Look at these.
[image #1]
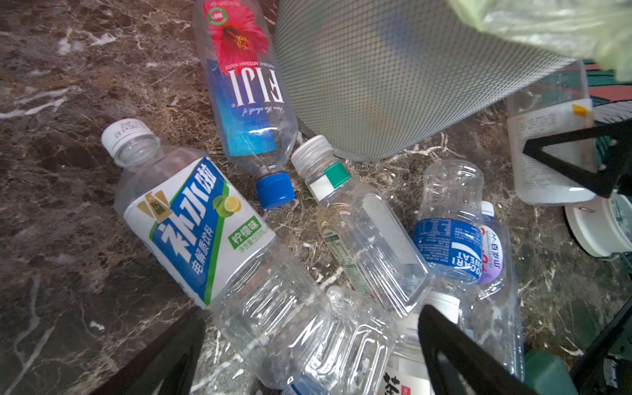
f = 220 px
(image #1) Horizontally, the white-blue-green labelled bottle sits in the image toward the left.
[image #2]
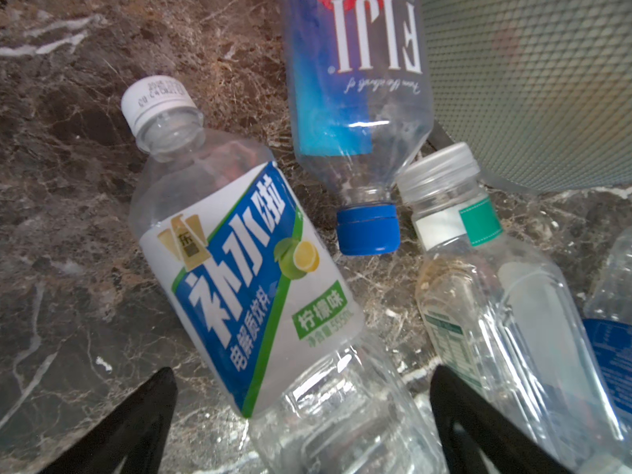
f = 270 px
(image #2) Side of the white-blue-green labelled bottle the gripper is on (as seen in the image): left
